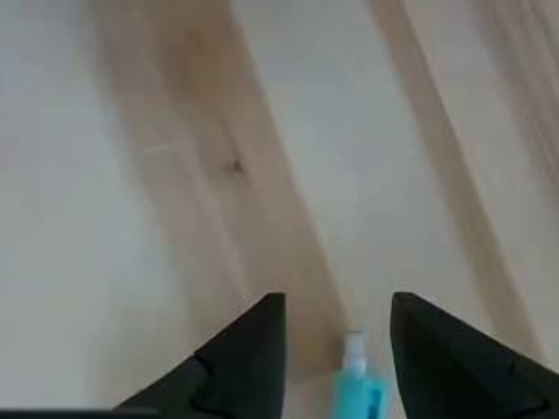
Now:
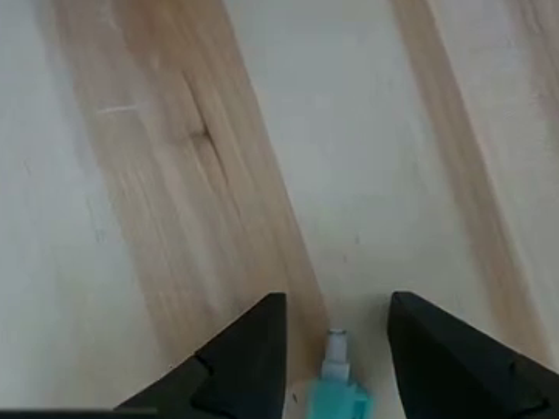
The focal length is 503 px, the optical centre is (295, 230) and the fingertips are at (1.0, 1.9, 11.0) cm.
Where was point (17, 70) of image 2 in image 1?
[80, 120]
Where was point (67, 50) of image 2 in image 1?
[119, 101]
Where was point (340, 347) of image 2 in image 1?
[358, 345]
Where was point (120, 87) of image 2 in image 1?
[163, 130]
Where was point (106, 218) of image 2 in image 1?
[156, 239]
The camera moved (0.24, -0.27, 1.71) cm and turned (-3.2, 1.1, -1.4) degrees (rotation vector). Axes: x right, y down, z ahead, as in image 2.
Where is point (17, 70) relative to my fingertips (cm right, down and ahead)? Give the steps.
In image 1: (80, 120)
Lens distortion: small
Without the rotation = (80, 120) rotated by (3.2, -1.1, 1.4) degrees = (68, 84)
Parallax in x = 68 - 17 = 51 px
Pixels from centre = 68 - 295 = -227 px
Depth = (focal length * move right - pixels from centre * move ahead) / parallax = (503 * 0.24 - (-227) * 1.71) / 51 = (120.72 - (-388.17)) / 51 = 508.89 / 51 = 10.0 cm
Right of the camera = (x - centre x) * depth / focal length = (17 - 295) * 10.0 / 503 = -5.5 cm
Down from the camera = (y - centre y) * depth / focal length = (70 - 230) * 10.0 / 503 = -3.2 cm
From the fingertips = (right, down, depth) - fingertips = (-5.5, -3.2, 10.0) - (1.0, 1.9, 11.0) = (-6.5, -5.1, -1.0) cm
Between the fingers? no
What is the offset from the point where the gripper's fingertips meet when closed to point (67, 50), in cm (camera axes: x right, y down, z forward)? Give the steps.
In image 1: (119, 101)
Lens distortion: small
Without the rotation = (119, 101) rotated by (3.2, -1.1, 1.4) degrees = (109, 65)
Parallax in x = 109 - 67 = 42 px
Pixels from centre = 109 - 295 = -186 px
Depth = (focal length * move right - pixels from centre * move ahead) / parallax = (503 * 0.24 - (-186) * 1.71) / 42 = (120.72 - (-318.06)) / 42 = 438.78 / 42 = 10.4 cm
Right of the camera = (x - centre x) * depth / focal length = (67 - 295) * 10.4 / 503 = -4.7 cm
Down from the camera = (y - centre y) * depth / focal length = (50 - 230) * 10.4 / 503 = -3.7 cm
From the fingertips = (right, down, depth) - fingertips = (-4.7, -3.7, 10.4) - (1.0, 1.9, 11.0) = (-5.7, -5.6, -0.6) cm
Between the fingers? no
